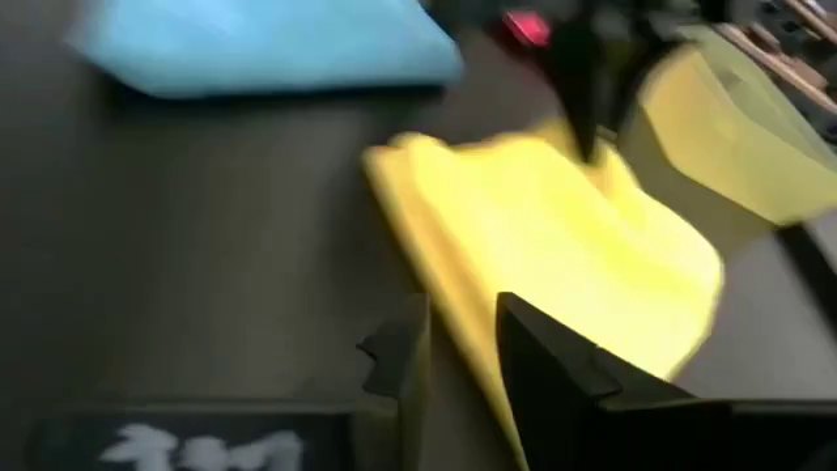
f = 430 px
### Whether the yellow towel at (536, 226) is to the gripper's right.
Yes

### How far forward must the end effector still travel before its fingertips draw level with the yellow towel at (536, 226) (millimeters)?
About 100 millimeters.

